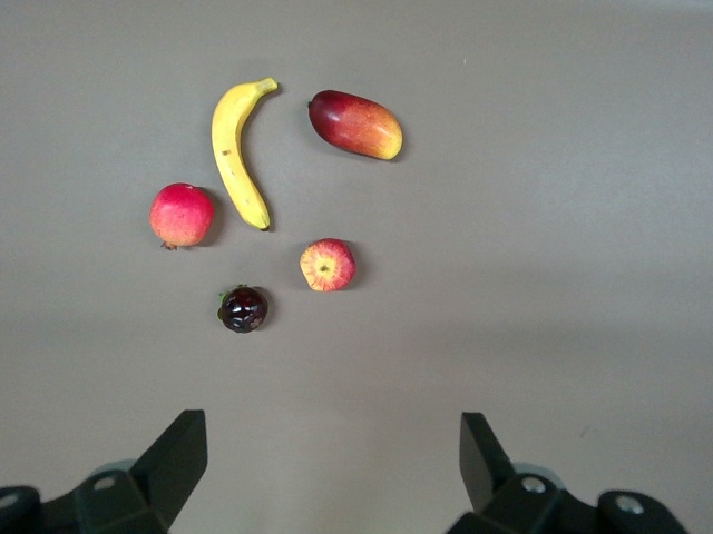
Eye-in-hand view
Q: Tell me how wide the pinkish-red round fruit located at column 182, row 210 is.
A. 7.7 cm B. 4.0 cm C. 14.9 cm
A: A
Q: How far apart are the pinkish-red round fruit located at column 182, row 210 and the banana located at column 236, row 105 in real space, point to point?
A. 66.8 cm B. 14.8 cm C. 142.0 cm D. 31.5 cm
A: B
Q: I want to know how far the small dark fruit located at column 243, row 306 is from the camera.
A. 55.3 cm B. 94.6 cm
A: A
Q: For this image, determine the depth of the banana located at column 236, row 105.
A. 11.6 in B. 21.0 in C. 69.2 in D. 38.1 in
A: B
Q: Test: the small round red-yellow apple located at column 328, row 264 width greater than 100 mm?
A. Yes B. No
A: B
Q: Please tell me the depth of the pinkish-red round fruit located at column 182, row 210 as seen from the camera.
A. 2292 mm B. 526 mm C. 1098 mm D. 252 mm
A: B
